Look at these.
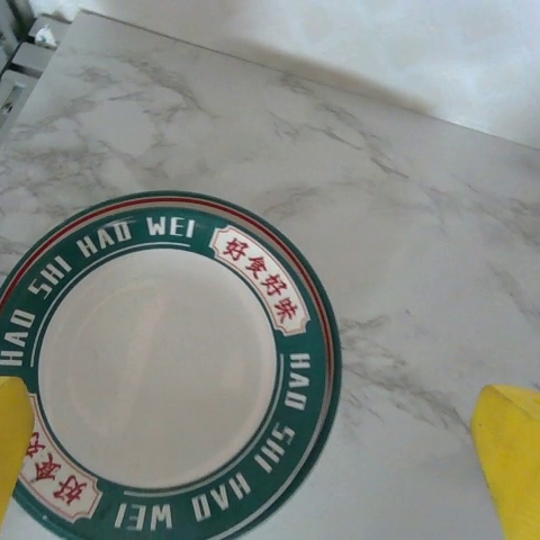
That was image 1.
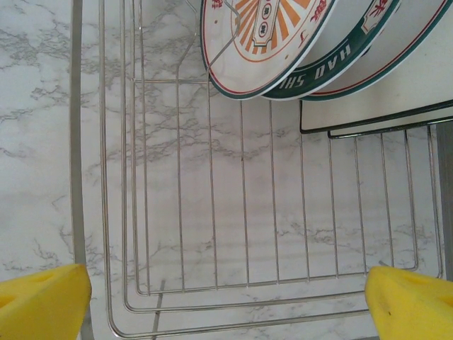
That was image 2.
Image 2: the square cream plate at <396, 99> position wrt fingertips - 12 centimeters right, 4 centimeters up, 14 centimeters forward.
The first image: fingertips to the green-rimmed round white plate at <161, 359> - 16 centimeters.
